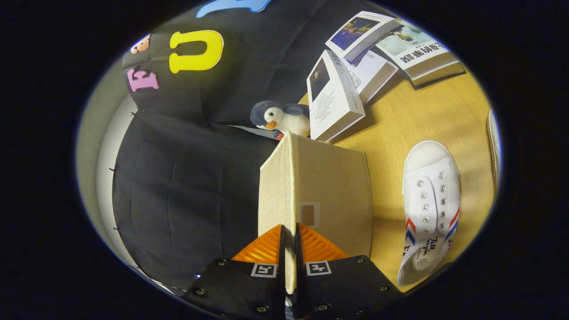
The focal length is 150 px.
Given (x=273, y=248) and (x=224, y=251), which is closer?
(x=273, y=248)

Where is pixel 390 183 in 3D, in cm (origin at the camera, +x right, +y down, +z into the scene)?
(17.6, 3.6, 20.9)

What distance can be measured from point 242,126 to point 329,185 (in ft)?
3.712

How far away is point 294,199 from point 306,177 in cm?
3.8

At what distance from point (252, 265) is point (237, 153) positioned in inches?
41.11

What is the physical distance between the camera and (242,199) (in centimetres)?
94.3

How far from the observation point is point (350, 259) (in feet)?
0.217

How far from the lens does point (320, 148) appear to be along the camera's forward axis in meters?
0.205

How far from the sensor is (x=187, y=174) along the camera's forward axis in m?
0.852

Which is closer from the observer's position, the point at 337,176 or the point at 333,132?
the point at 337,176

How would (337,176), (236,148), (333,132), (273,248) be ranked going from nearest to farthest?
(273,248) → (337,176) → (333,132) → (236,148)

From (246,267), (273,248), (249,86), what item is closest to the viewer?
(246,267)

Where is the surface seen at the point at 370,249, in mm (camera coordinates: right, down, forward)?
(159, 189, 208)

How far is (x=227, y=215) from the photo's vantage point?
0.873 meters

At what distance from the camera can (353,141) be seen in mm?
306

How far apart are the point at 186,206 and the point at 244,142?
704 millimetres

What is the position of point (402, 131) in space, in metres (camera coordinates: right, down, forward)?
(0.193, -0.067, 0.189)

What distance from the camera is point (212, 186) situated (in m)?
0.898

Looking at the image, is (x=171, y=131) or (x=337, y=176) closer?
(x=337, y=176)

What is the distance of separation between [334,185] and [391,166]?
121mm

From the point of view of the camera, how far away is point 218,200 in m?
0.882

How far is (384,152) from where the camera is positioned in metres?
0.227

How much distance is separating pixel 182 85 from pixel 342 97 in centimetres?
90.3
